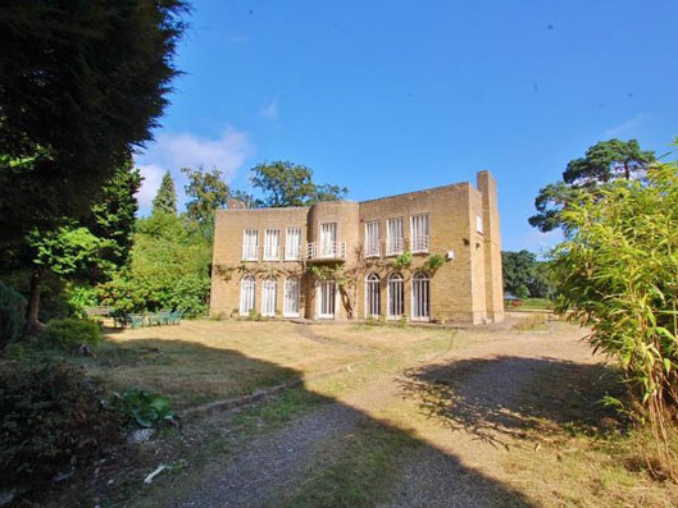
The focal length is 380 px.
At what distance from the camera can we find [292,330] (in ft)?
52.9

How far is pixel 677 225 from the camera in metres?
2.99

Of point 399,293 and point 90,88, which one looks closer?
point 90,88

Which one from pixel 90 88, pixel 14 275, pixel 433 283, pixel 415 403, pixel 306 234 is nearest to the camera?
pixel 90 88

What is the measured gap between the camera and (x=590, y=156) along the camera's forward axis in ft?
91.7

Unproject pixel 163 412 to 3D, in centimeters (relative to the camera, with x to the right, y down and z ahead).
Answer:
(-191, 173, 418)

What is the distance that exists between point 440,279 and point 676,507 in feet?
51.6

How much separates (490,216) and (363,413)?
1671 cm

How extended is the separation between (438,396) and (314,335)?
8.72 m

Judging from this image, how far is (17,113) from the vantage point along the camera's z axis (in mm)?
3006

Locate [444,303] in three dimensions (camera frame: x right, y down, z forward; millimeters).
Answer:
(4957, 2359, 17641)

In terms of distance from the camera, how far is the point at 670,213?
3110 mm

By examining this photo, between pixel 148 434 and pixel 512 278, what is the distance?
60258 millimetres

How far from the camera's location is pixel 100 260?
973 cm

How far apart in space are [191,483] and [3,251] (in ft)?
24.5

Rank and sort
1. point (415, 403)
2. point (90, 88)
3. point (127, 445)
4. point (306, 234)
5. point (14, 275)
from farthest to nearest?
point (306, 234), point (14, 275), point (415, 403), point (127, 445), point (90, 88)

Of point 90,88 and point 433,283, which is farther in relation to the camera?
point 433,283

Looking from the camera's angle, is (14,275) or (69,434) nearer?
(69,434)

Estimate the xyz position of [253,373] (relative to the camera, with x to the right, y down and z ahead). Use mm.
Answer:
(-1523, 2128, 6799)

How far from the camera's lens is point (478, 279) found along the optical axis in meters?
18.1

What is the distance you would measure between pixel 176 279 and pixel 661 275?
2280 centimetres

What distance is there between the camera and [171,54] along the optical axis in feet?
12.2

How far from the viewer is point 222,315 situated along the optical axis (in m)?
23.1
